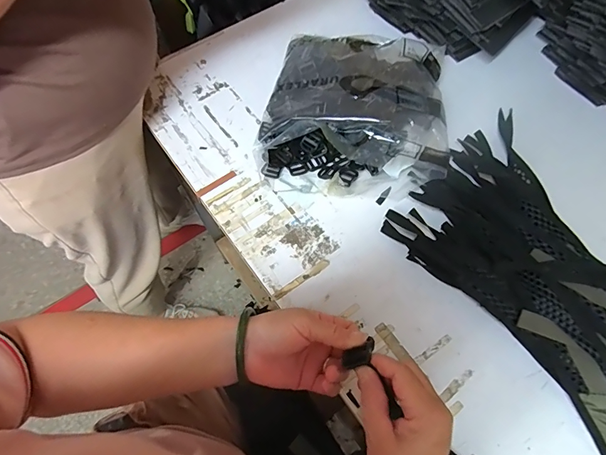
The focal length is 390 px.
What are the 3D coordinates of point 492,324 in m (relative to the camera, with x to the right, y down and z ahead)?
(0.233, 0.119, 0.473)

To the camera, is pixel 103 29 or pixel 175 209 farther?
pixel 175 209

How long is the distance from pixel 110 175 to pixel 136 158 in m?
0.05

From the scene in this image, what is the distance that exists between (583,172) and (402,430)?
0.51 metres

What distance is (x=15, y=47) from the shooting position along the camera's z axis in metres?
0.39

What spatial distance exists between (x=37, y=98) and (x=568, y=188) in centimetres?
69.0

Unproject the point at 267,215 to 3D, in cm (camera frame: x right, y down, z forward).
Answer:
(-4.9, -1.7, 54.8)

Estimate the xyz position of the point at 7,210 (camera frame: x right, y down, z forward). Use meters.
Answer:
(-0.382, -0.021, 0.521)

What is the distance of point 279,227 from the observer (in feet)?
1.77

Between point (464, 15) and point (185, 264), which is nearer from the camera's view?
point (464, 15)

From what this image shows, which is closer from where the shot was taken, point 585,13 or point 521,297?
point 521,297

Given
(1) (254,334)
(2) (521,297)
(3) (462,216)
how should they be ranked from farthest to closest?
1. (3) (462,216)
2. (2) (521,297)
3. (1) (254,334)

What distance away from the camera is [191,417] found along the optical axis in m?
0.48

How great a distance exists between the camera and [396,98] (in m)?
0.54

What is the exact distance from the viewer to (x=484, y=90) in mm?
632

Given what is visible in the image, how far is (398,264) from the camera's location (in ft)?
1.68

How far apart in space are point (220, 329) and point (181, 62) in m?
0.50

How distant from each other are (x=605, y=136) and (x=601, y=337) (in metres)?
0.35

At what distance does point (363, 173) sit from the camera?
563 mm

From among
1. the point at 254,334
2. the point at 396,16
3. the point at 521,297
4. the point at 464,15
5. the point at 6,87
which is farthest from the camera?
the point at 396,16

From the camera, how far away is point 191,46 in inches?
27.02

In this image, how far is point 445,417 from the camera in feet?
0.99

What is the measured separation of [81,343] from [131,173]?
0.32m
